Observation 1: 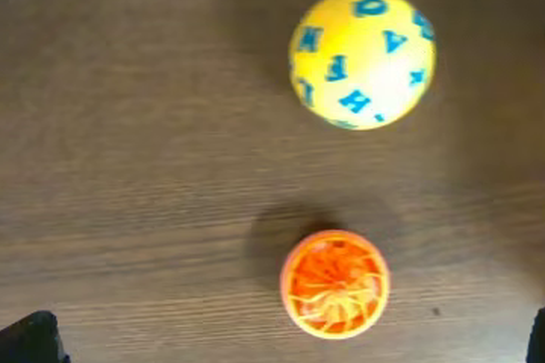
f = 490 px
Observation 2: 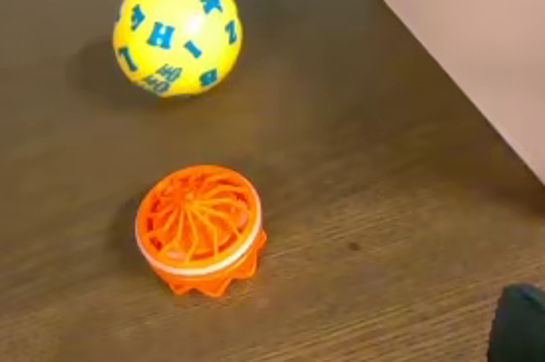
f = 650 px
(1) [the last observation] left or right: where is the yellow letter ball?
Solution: Left.
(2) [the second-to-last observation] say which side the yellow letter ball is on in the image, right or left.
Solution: Right.
